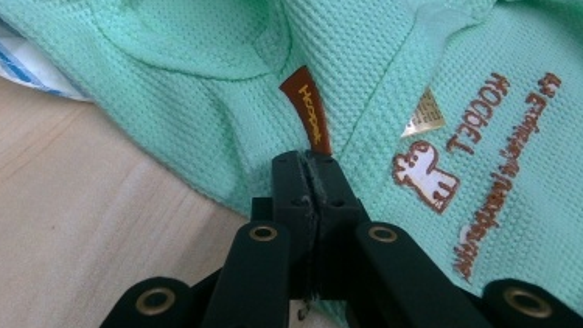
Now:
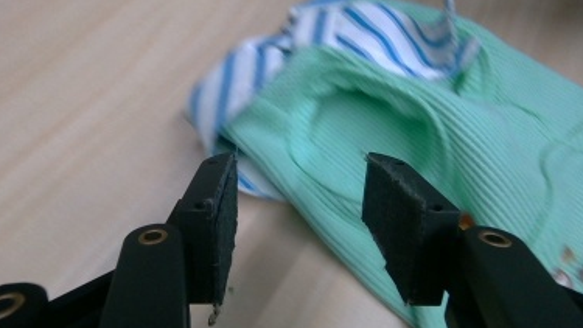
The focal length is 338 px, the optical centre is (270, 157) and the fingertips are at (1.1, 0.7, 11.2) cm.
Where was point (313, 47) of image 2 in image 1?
out of view
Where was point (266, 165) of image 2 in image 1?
[58, 51]
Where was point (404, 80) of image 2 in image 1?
out of view
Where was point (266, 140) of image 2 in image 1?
[61, 14]
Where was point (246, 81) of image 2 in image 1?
out of view
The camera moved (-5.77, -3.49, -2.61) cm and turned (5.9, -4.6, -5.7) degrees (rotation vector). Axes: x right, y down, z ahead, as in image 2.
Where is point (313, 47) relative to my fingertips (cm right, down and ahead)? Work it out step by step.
In image 1: out of view, so can't triangulate
Depth by eye ≈ 15.0 cm
Right of the camera = (x - centre x) × depth / focal length = (313 - 270) × 15.0 / 338 = 1.9 cm
Down from the camera = (y - centre y) × depth / focal length = (47 - 157) × 15.0 / 338 = -4.9 cm
Offset = (right, down, depth) - fingertips = (1.9, -4.9, 15.0) - (1.1, 0.7, 11.2) = (0.8, -5.6, 3.8) cm
Would closing now pinch that exact spot? no
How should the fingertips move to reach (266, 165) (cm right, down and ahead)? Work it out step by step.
In image 1: (58, 51)
Lens distortion: small
Corrected for the turn = (58, 51) rotated by (-5.9, 4.6, 5.7) degrees = (108, 74)
Shift in x = 108 - 266 = -158 px
Pixels from centre = 108 - 270 = -162 px
Depth = (focal length × move right - pixels from centre × move ahead) / shift = (338 × (-5.77) - (-162) × (-2.61)) / (-158) = (-1950.26 - 422.82) / (-158) = -2373.08 / (-158) = 15.0 cm
Right of the camera = (x - centre x) × depth / focal length = (266 - 270) × 15.0 / 338 = -0.2 cm
Down from the camera = (y - centre y) × depth / focal length = (165 - 157) × 15.0 / 338 = 0.4 cm
Offset = (right, down, depth) - fingertips = (-0.2, 0.4, 15.0) - (1.1, 0.7, 11.2) = (-1.3, -0.3, 3.8) cm
Would closing now pinch that exact spot? no
